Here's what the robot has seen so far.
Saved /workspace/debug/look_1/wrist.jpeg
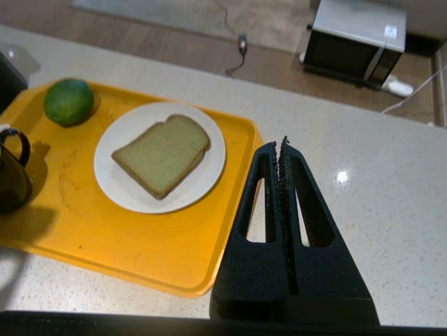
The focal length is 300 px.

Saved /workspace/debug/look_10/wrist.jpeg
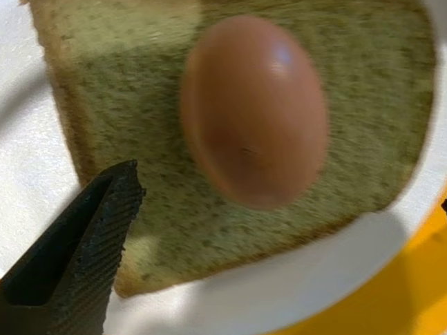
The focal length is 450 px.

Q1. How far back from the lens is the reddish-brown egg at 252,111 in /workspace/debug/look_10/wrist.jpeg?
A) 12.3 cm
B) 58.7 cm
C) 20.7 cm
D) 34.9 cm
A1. A

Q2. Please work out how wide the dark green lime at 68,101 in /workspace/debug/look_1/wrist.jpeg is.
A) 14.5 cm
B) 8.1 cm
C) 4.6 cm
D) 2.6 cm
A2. B

